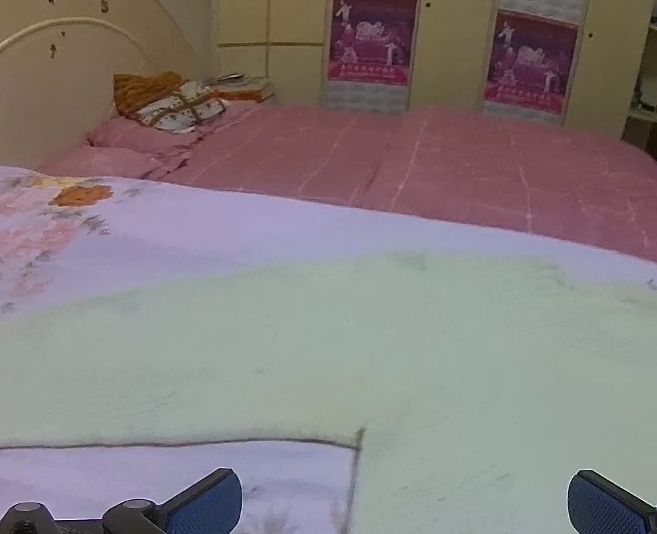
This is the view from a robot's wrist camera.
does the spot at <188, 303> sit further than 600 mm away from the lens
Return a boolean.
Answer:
False
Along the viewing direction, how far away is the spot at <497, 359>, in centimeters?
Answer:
Maybe 26.2 cm.
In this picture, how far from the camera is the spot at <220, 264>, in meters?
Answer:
0.339 m from the camera.
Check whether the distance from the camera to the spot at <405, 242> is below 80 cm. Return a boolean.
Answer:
True
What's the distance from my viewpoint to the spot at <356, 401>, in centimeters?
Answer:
It's 24.0 cm away.
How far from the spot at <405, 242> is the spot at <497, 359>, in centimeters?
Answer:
I get 13.1 cm.
